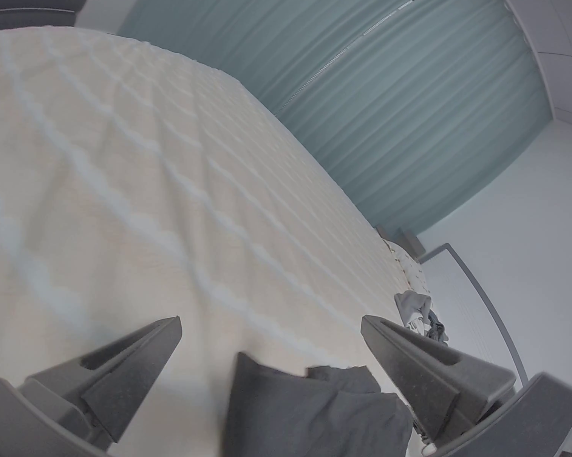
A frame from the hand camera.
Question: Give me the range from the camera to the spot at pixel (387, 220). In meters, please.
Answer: 1.69

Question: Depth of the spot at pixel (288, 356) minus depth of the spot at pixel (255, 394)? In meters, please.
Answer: 0.06

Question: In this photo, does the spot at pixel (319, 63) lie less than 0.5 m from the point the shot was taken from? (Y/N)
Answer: N

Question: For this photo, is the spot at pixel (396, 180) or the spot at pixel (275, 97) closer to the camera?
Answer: spot at pixel (275, 97)

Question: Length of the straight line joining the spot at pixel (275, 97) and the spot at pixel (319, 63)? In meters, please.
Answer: 0.38

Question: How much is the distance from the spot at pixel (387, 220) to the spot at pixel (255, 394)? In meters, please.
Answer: 1.86

